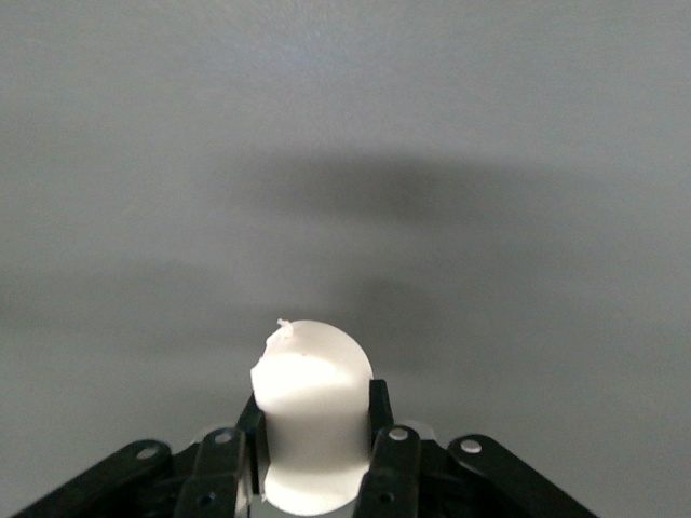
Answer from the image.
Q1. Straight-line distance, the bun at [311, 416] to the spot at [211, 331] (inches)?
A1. ~6.1 inches

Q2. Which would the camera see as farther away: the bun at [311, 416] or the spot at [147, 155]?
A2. The spot at [147, 155]

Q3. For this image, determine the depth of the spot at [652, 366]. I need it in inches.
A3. ~11.3 inches

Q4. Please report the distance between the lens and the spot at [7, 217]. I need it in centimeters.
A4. ~23.1 centimeters

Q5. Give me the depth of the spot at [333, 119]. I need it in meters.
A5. ~0.216 meters

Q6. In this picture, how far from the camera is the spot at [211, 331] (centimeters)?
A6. ~26.4 centimeters

